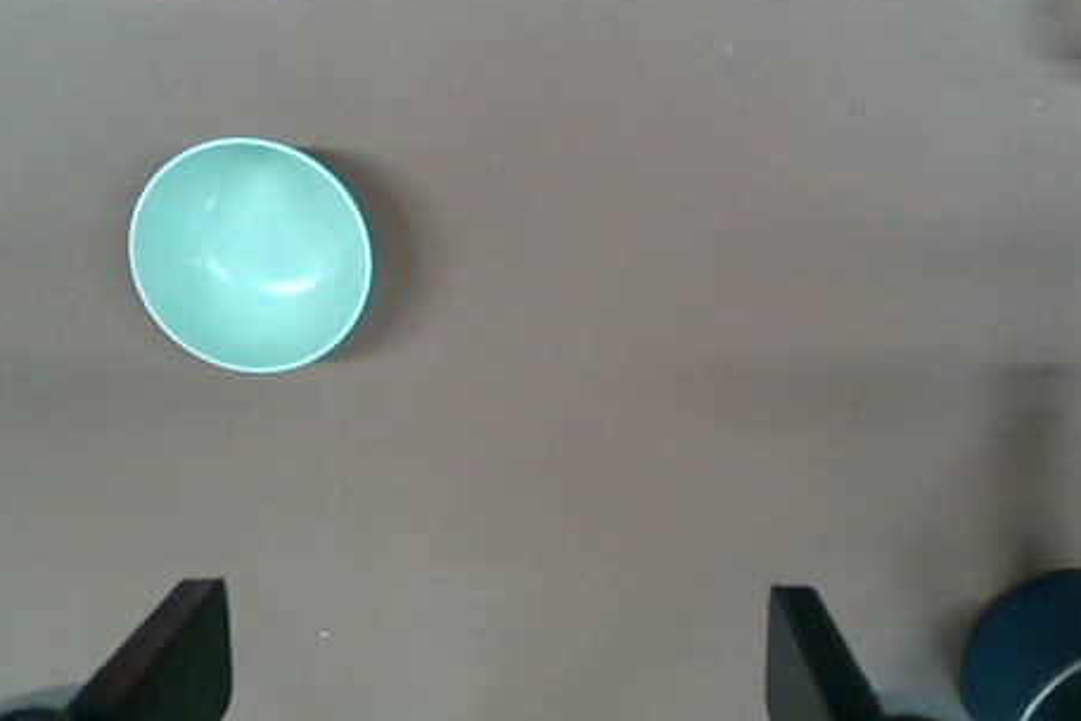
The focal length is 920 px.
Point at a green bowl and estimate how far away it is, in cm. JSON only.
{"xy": [247, 243], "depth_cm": 49.6}
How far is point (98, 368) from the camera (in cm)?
51.5
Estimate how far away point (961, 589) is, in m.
0.558
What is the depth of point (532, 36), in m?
0.468
